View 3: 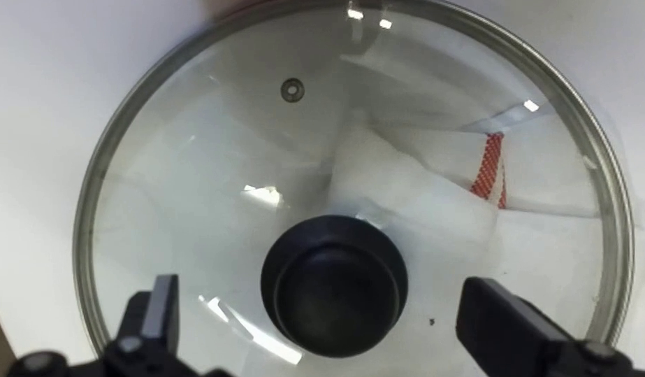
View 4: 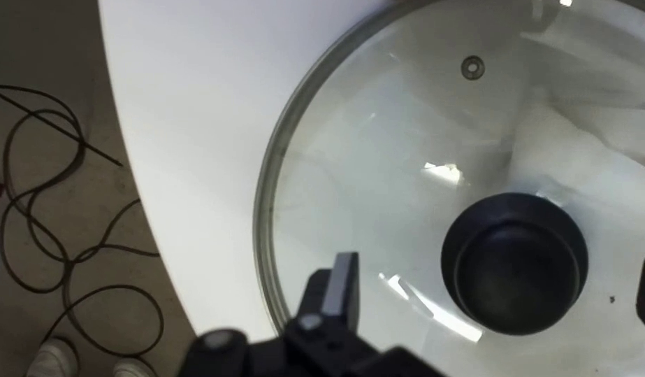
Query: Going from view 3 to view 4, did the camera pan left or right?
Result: left
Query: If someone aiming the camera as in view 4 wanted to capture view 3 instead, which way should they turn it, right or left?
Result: right
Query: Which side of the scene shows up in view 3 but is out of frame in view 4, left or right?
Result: right
